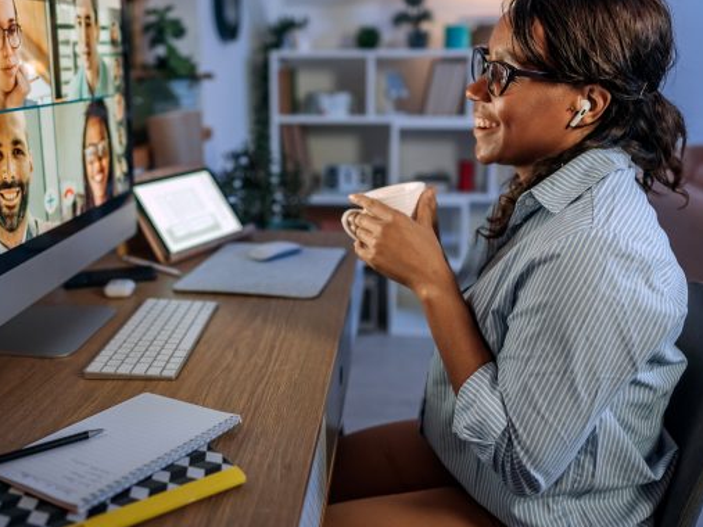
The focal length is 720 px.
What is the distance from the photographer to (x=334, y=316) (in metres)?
1.18

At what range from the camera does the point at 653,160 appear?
102cm

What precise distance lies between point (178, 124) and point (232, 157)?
63 centimetres

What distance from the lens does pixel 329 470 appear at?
102 centimetres

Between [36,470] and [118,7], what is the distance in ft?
3.02

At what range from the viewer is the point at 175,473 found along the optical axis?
0.71 metres

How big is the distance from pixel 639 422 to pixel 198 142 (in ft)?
5.10

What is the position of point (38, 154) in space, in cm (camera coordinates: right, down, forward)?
(-45, -16, 101)

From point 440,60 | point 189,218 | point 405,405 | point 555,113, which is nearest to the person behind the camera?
point 555,113

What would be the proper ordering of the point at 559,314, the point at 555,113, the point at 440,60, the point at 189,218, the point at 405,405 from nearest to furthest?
the point at 559,314, the point at 555,113, the point at 189,218, the point at 405,405, the point at 440,60

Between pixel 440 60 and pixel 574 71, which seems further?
pixel 440 60

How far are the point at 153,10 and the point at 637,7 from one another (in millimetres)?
1732

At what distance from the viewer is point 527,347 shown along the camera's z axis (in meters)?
0.82

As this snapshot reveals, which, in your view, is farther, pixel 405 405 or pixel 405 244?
pixel 405 405

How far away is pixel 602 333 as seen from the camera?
79cm

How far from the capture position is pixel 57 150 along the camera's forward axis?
3.52 ft

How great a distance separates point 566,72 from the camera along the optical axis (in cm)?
93

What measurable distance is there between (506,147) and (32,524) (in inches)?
29.8

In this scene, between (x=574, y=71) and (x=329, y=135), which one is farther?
(x=329, y=135)

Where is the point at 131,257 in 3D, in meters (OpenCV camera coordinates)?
(-0.48, -0.01, 1.53)

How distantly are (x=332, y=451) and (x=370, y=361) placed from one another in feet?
5.96

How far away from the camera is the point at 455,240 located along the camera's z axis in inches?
139

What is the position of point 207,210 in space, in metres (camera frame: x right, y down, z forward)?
(-0.33, -0.12, 1.64)
